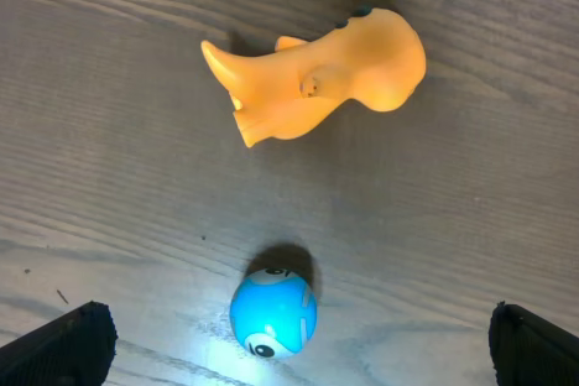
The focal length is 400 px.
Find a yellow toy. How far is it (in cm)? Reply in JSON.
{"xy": [287, 85], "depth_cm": 25.3}
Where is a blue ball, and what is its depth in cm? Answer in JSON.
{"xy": [274, 302], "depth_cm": 25.2}
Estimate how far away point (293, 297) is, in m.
0.257
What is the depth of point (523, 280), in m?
0.311
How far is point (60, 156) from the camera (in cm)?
30.9
